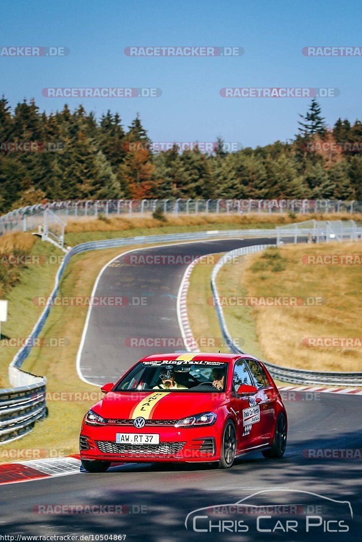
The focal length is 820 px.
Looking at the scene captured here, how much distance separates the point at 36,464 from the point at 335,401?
1198 cm

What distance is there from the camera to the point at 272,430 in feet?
36.9

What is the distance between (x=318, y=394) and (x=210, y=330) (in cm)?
1291

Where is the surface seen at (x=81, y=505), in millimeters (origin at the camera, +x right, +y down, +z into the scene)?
(-904, 2139, 7430)

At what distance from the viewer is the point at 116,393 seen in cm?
1042

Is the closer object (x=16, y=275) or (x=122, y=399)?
(x=122, y=399)

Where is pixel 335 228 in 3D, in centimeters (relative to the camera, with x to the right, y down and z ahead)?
(1109, -307, 5859)

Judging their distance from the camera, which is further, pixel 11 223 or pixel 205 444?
pixel 11 223

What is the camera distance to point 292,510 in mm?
7039

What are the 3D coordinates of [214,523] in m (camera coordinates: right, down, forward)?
(0.27, 2.04, 6.57)

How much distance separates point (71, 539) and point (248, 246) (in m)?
55.1

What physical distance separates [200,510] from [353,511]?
4.28 feet

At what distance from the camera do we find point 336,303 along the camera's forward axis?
44.1 m

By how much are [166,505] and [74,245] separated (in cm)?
4979

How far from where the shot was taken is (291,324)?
39.3 meters

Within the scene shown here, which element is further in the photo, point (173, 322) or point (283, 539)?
point (173, 322)

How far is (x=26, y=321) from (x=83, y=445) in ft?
83.2

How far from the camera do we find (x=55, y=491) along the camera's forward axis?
8453 millimetres

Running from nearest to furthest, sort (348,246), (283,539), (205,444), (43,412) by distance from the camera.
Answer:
(283,539) → (205,444) → (43,412) → (348,246)

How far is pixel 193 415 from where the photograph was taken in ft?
31.1

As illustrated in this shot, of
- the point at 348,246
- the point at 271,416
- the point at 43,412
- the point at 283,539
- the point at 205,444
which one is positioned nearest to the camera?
the point at 283,539

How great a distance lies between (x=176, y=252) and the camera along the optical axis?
5688cm

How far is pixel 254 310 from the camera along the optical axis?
41750mm
